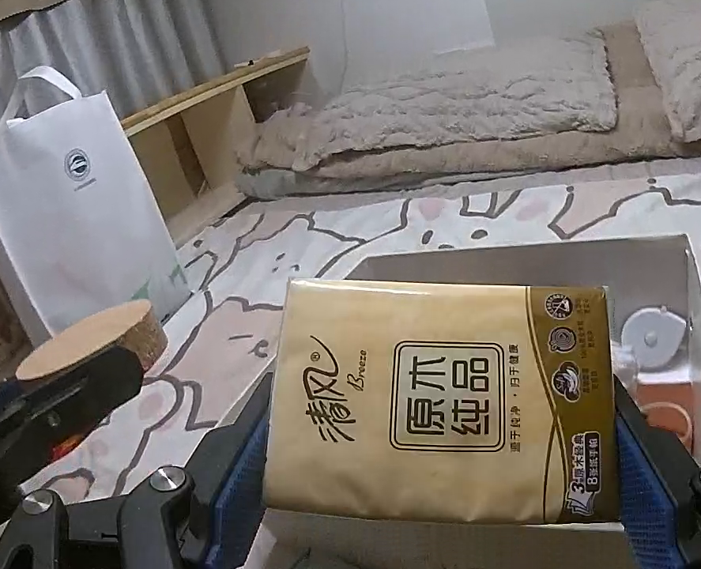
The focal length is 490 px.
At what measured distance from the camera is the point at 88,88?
1071 mm

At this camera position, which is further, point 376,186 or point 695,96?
point 376,186

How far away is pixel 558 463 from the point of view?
0.08 m

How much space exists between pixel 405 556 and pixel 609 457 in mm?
213

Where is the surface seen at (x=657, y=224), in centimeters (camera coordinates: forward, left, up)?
(52.7, -38.6, 7.3)

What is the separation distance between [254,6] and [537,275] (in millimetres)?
1392

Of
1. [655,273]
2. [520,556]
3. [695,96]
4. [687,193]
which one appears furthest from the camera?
[695,96]

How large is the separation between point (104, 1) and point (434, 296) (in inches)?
56.44

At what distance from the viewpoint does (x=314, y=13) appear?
4.266ft

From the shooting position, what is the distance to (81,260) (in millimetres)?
603

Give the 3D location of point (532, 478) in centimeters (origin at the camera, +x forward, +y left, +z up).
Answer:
(8.3, -3.3, -3.7)

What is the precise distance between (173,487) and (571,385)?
0.257 feet

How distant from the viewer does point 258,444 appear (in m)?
0.09

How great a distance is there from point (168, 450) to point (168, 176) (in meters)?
0.96

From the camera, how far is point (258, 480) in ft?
0.30

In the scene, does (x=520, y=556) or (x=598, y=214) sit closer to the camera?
(x=520, y=556)

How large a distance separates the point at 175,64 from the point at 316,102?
465 mm

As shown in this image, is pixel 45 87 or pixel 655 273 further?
pixel 45 87

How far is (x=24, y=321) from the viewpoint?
580 mm

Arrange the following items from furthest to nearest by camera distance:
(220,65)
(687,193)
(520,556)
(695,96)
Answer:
(220,65) → (695,96) → (687,193) → (520,556)

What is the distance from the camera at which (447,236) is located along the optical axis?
69.9 cm

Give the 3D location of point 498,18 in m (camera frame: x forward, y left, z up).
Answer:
(1.080, -0.358, 0.687)

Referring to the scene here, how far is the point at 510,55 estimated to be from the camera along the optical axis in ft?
3.11
